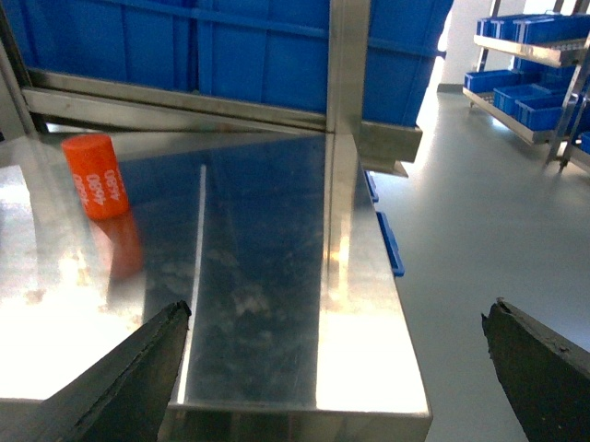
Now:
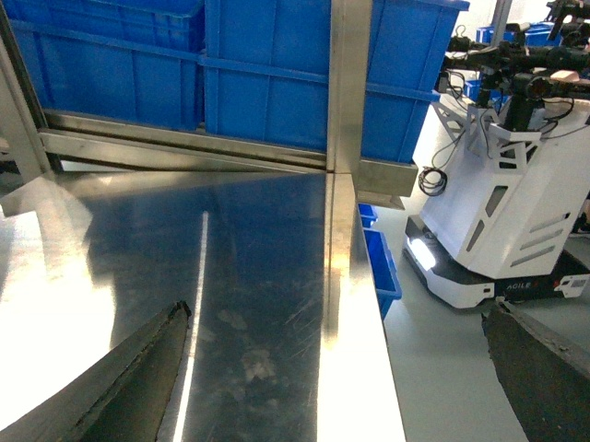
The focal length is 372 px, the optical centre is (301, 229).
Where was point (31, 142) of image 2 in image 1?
[14, 101]
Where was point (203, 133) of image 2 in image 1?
[197, 94]
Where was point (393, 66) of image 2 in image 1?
[396, 19]
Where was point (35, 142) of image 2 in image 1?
[18, 101]
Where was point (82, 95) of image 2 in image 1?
[69, 54]
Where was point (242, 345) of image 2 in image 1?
[233, 281]
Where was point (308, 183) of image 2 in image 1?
[307, 145]
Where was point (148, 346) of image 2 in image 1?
on the gripper
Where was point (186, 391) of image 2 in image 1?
hidden
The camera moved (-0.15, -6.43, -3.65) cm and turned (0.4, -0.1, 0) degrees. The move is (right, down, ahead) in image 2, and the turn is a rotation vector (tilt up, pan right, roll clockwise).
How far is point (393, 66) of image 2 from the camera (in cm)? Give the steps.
In image 1: (396, 19)
Lens distortion: small
With the camera's turn undone = (396, 19) rotated by (-0.4, 0.1, 0) degrees = (396, 22)
Parallax in y = 22 - 66 = -44 px
Pixels from centre = 22 - 229 = -207 px
Depth = (focal length · move down - pixels from centre · move ahead) / parallax = (372 · (-6.43) - (-207) · (-3.65)) / (-44) = (-2391.96 - 755.55) / (-44) = -3147.51 / (-44) = 71.5 cm
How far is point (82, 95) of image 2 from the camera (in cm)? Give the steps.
In image 1: (69, 54)
Lens distortion: small
With the camera's turn undone = (69, 54) rotated by (-0.4, 0.1, 0) degrees = (71, 57)
Parallax in y = 57 - 95 = -38 px
Pixels from centre = 57 - 229 = -172 px
Depth = (focal length · move down - pixels from centre · move ahead) / parallax = (372 · (-6.43) - (-172) · (-3.65)) / (-38) = (-2391.96 - 627.8) / (-38) = -3019.76 / (-38) = 79.5 cm
